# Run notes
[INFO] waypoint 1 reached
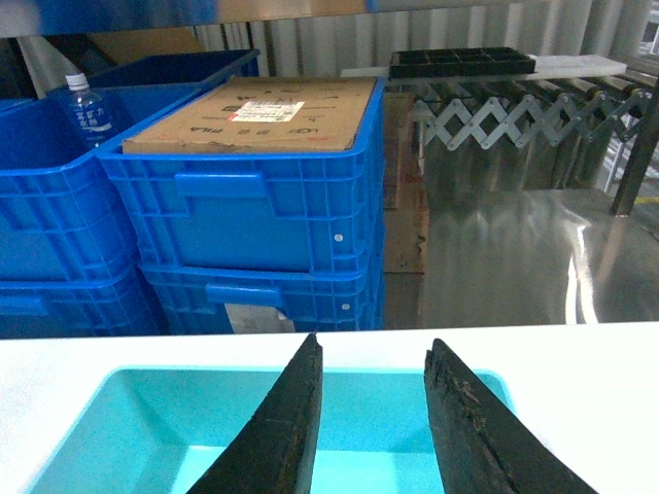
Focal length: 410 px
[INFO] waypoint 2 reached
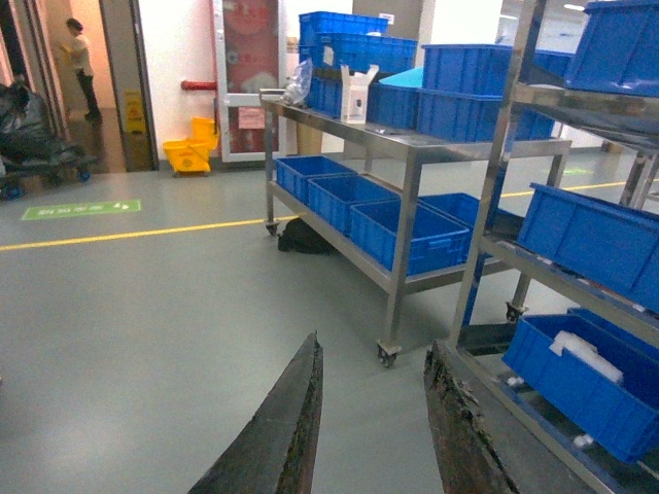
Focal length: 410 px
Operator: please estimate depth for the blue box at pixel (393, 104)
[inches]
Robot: 69.6
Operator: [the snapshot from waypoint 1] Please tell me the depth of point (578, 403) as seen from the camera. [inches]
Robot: 16.1
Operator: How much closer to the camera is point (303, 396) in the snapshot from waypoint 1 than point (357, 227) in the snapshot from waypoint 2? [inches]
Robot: 67.5
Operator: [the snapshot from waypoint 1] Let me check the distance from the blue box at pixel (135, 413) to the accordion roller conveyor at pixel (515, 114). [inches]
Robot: 52.0
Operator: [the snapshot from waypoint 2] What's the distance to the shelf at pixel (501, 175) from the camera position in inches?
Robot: 44.1
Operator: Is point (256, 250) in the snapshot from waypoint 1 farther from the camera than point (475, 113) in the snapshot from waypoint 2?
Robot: Nope
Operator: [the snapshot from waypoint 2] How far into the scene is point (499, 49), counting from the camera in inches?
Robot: 53.9
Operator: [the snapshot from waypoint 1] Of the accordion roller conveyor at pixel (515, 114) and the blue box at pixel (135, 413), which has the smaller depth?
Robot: blue box
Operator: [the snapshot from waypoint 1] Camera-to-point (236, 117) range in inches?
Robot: 24.2
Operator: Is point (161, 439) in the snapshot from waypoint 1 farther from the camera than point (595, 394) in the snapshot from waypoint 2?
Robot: Nope
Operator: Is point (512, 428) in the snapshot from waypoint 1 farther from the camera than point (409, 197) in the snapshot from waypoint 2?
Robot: Nope
